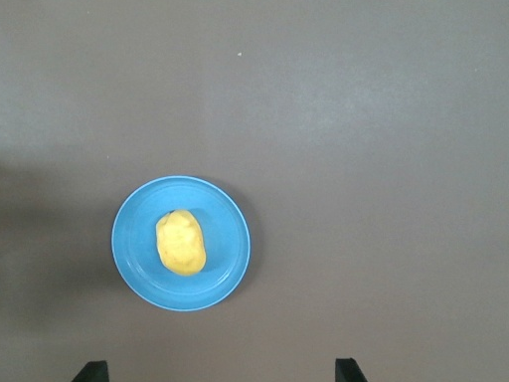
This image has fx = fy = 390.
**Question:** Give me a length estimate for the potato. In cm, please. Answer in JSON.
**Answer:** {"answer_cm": 9.0}

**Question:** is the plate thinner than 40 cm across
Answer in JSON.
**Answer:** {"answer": true}

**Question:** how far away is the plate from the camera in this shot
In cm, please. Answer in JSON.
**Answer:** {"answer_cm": 57.1}

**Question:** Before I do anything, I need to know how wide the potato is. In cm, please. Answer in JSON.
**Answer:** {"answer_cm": 6.2}

